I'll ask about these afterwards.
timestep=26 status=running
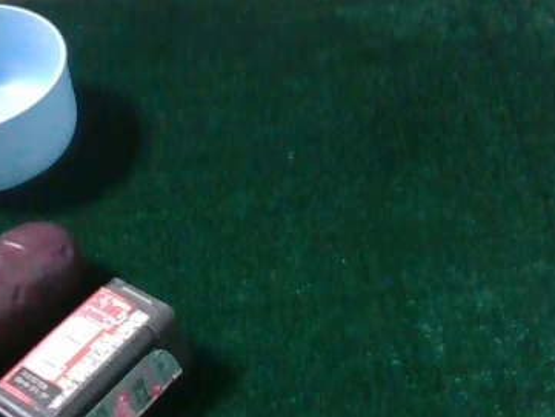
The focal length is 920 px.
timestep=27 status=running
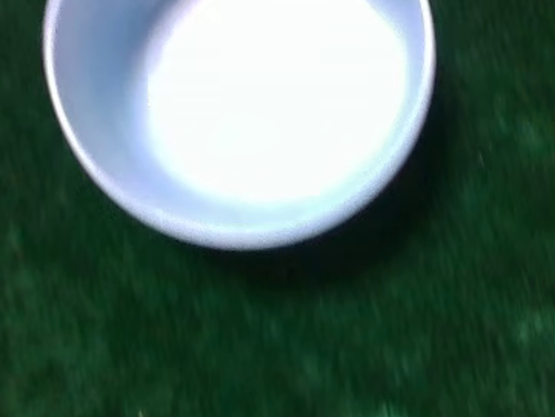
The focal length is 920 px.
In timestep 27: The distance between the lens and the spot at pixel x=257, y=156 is 12.7 in.
